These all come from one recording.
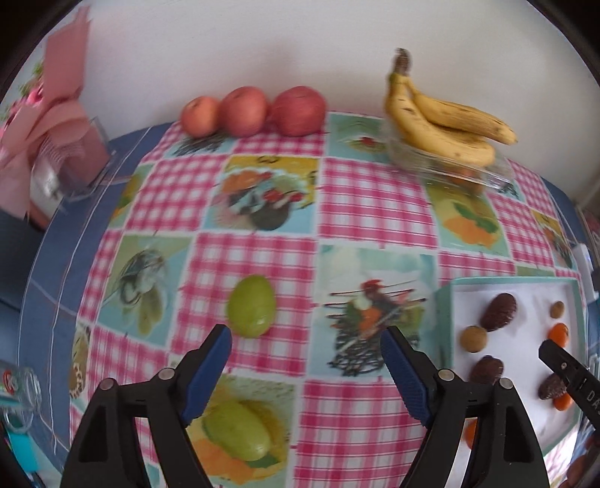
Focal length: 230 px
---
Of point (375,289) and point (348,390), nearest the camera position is point (348,390).
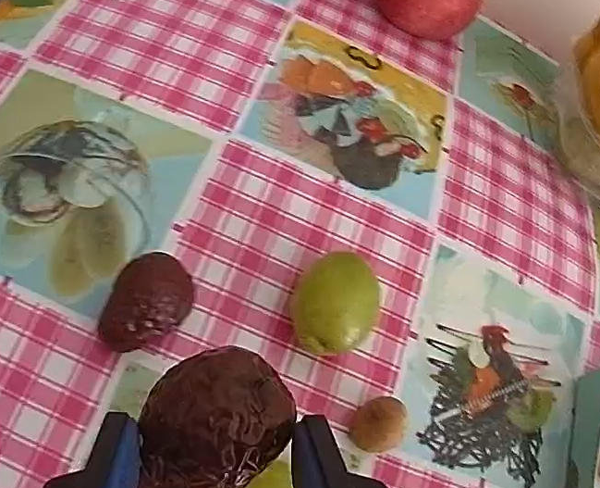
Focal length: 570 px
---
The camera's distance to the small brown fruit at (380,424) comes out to 23.3 cm.
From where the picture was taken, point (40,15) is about 29.5 cm away.
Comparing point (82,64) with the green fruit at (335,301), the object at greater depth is point (82,64).
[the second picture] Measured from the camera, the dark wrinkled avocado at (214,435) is 11.6 cm away.
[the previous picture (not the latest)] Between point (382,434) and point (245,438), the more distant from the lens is point (382,434).
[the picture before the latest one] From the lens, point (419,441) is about 13.6 cm away.
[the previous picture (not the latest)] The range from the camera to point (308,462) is 13.5 cm.
